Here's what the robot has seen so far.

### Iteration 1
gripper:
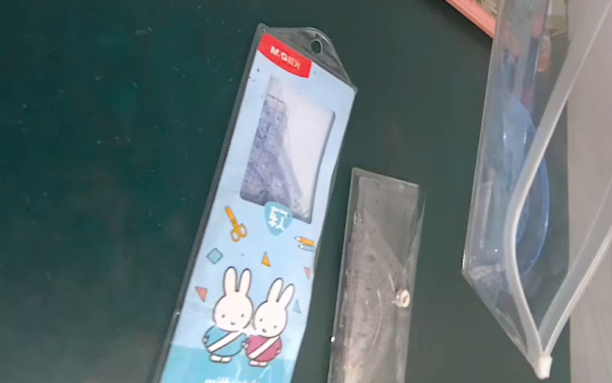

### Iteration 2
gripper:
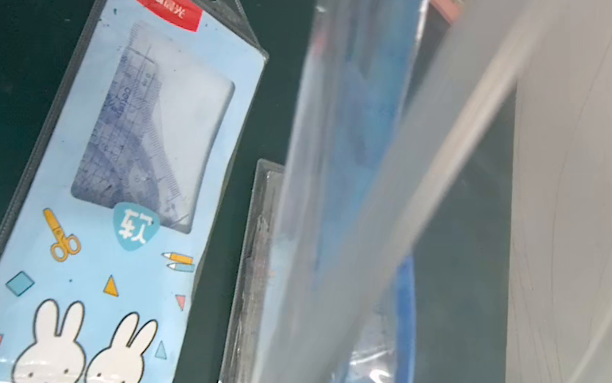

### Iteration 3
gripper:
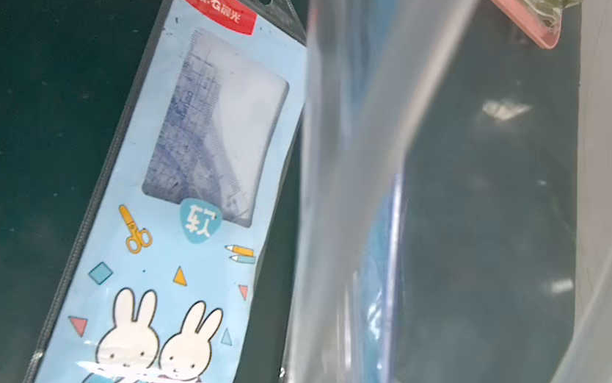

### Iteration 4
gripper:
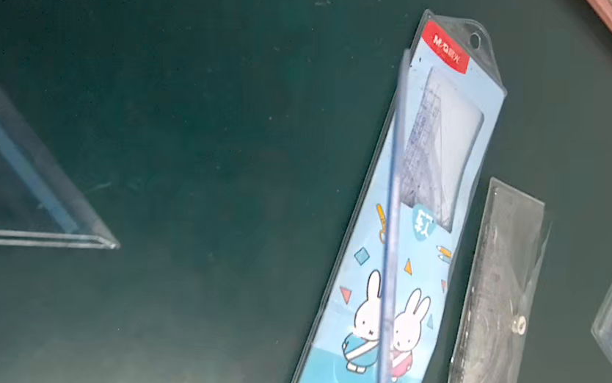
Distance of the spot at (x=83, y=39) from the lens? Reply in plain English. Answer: The distance from the camera to the spot at (x=83, y=39) is 6.5 inches.
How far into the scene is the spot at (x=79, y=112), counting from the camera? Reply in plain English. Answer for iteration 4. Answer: Relative to the camera, the spot at (x=79, y=112) sits at a depth of 6.6 inches.
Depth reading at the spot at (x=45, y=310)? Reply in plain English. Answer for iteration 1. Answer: The camera depth at the spot at (x=45, y=310) is 9.0 inches.
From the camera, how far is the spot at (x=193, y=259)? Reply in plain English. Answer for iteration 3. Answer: The distance from the camera to the spot at (x=193, y=259) is 8.9 inches.
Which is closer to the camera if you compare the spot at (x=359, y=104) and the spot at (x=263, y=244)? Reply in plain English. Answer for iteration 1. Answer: Comparing how far the spot at (x=359, y=104) and the spot at (x=263, y=244) are from the camera, the nearer is the spot at (x=263, y=244).
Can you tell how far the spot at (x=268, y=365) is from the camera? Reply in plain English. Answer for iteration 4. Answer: The spot at (x=268, y=365) lies at roughly 8.8 inches from the camera.
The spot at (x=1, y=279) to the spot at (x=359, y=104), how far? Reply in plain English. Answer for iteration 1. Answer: From the spot at (x=1, y=279) to the spot at (x=359, y=104) it is 9.1 inches.
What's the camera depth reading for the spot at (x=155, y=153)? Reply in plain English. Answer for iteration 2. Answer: From where the picture was taken, the spot at (x=155, y=153) is about 8.8 inches away.
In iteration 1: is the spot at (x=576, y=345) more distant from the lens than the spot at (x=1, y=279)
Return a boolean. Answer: true
